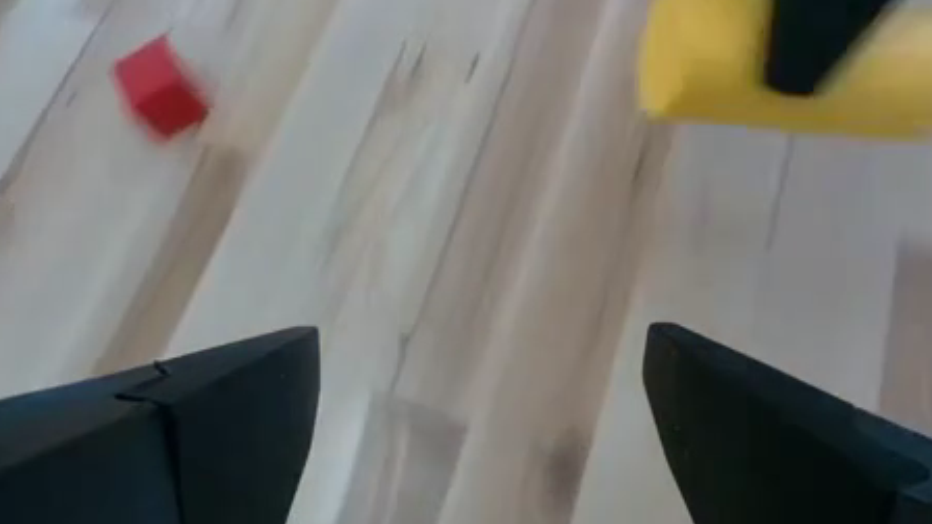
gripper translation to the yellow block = right: 90 mm; up: 36 mm; forward: 47 mm
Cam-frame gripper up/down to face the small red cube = up
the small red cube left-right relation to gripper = left
